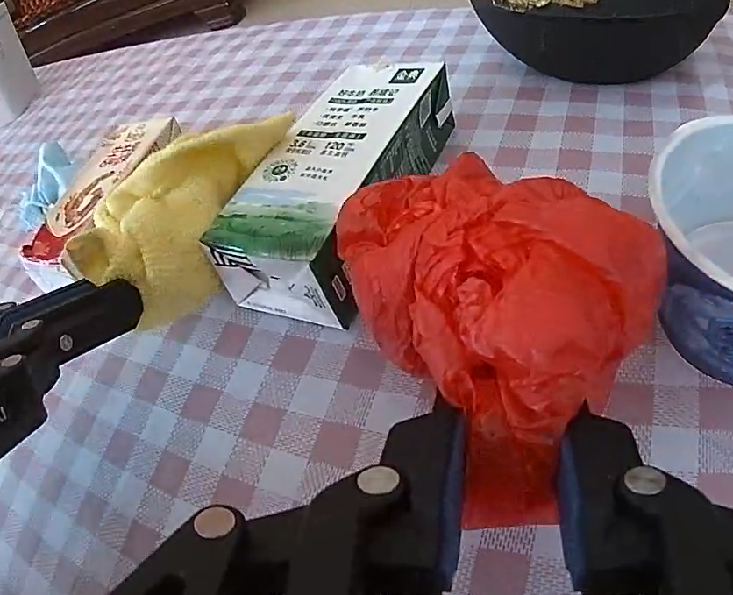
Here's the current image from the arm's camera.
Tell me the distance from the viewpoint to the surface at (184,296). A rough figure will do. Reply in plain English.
As far as I can tell, the surface at (184,296) is 20 cm from the camera.
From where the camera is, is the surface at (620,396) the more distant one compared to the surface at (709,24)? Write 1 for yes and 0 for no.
0
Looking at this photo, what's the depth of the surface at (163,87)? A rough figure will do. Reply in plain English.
The surface at (163,87) appears at a camera distance of 41 cm.
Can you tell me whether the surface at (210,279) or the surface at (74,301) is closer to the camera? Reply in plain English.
Comparing the surface at (210,279) and the surface at (74,301), the smaller distance from the camera belongs to the surface at (74,301).
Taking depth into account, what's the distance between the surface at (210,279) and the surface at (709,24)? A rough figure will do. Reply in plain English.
A string stretched from the surface at (210,279) to the surface at (709,24) would measure 26 cm.
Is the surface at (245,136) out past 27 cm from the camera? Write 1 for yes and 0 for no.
0
